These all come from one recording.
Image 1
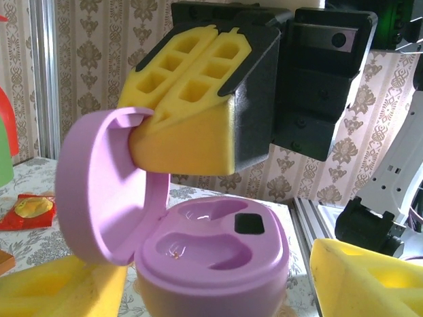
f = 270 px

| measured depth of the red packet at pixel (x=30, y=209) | 48.7 centimetres |
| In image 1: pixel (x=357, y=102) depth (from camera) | 64.5 centimetres |
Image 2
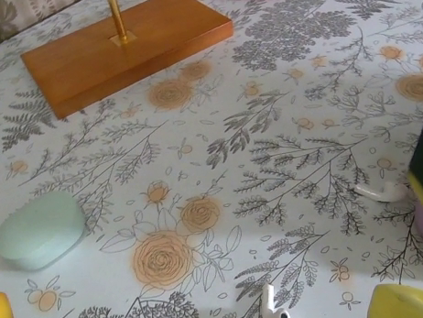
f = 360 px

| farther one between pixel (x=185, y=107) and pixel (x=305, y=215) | pixel (x=185, y=107) |
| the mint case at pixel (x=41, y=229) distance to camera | 22.3 centimetres |
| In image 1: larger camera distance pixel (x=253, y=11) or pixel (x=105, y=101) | pixel (x=105, y=101) |
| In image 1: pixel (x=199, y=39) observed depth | 11.1 centimetres |
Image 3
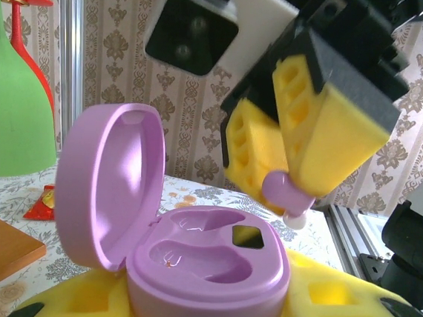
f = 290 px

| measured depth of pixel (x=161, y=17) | 14.6 centimetres |
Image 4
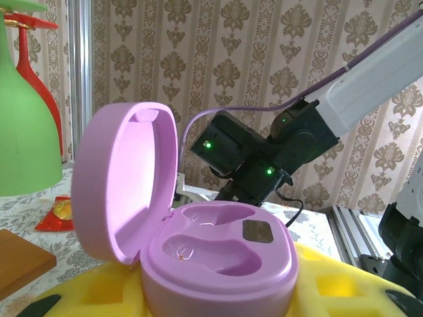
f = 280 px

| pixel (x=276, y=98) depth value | 68.2 centimetres |
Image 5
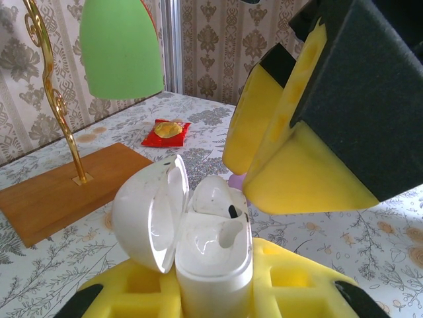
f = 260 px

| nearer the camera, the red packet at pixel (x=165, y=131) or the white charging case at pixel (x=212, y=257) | the white charging case |
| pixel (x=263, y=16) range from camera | 64.1 centimetres |
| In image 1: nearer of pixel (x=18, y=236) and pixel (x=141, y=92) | pixel (x=141, y=92) |
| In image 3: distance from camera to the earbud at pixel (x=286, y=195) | 11.1 centimetres |
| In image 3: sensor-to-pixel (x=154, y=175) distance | 10.4 centimetres |
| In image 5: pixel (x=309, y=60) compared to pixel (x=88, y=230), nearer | pixel (x=309, y=60) |
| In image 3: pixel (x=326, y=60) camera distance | 11.7 centimetres |
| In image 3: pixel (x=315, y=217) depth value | 65.8 centimetres |
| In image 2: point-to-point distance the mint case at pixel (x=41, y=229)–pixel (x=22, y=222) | 1.6 centimetres |
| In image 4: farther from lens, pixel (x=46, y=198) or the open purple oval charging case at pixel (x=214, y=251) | pixel (x=46, y=198) |
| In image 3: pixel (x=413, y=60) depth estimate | 61.3 centimetres |
